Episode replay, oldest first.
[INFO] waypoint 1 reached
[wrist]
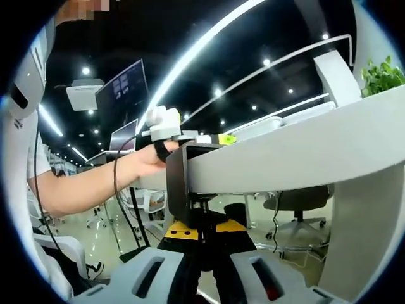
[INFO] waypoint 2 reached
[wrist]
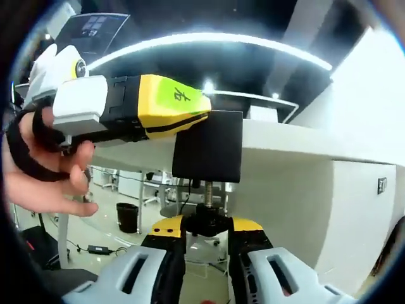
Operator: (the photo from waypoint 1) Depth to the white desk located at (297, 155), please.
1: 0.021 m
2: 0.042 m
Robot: 2
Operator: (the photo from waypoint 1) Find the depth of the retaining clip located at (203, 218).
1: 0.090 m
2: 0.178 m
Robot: 1
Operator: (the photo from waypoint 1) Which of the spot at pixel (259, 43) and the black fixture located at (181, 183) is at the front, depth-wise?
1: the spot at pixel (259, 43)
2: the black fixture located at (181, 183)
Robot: 2
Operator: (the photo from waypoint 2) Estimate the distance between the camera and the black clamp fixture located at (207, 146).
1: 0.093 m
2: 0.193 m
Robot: 1
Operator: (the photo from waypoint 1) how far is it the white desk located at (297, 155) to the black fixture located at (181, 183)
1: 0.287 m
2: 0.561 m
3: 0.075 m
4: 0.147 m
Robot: 3
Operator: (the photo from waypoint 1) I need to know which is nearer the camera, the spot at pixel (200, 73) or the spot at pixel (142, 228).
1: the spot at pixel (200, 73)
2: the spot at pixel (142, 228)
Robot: 2
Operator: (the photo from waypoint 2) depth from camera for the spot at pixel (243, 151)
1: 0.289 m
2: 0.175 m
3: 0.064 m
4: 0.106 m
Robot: 4
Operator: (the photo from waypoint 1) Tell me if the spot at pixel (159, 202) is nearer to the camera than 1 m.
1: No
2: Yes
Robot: 1
